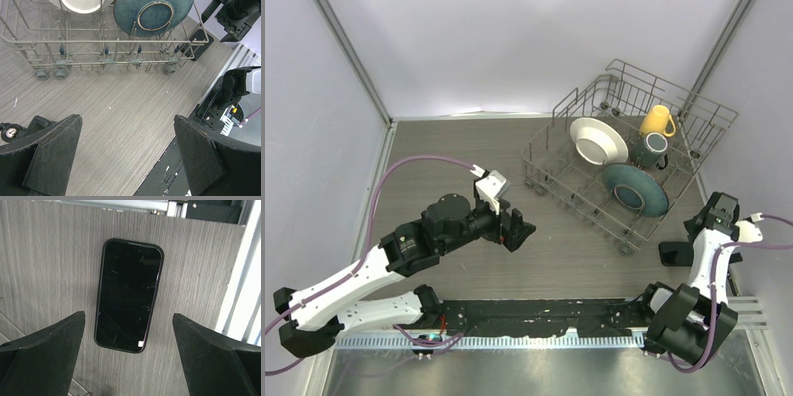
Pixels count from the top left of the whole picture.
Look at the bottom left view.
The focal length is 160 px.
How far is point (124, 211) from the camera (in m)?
0.189
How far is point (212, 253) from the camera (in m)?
0.195
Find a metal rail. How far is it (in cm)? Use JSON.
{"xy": [240, 281], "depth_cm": 20.1}
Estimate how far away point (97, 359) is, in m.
0.253
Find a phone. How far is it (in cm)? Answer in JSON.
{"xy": [128, 295], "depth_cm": 21.1}
